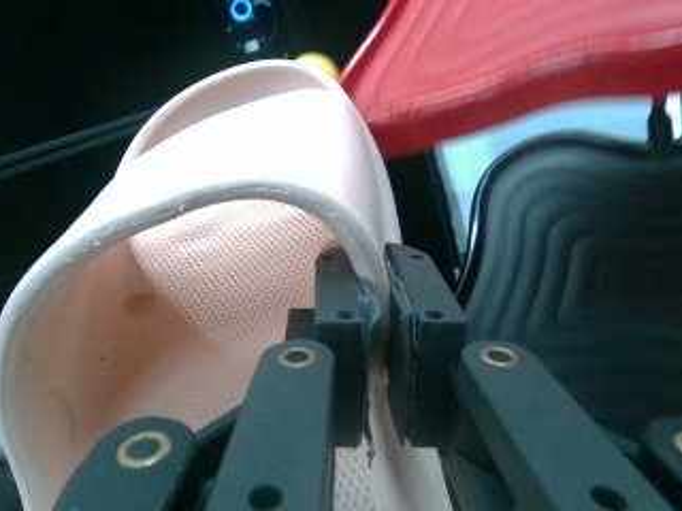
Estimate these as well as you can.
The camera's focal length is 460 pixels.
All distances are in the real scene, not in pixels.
What is the distance between the spot at (x=109, y=290) and the spot at (x=567, y=152), measured point to point? That's roughly 38.8 centimeters.
Could you estimate how far the spot at (x=280, y=77) is from the camera? About 19.3 centimeters from the camera.
how much further is the spot at (x=160, y=41) than the spot at (x=570, y=243) from the cam Roughly 70.8 centimeters farther from the camera.
is the camera less than 80 centimeters away from the spot at (x=567, y=152)
Reply YES or NO. YES.
Depth of the spot at (x=109, y=290) from the viewer? It's about 15.3 centimeters away.
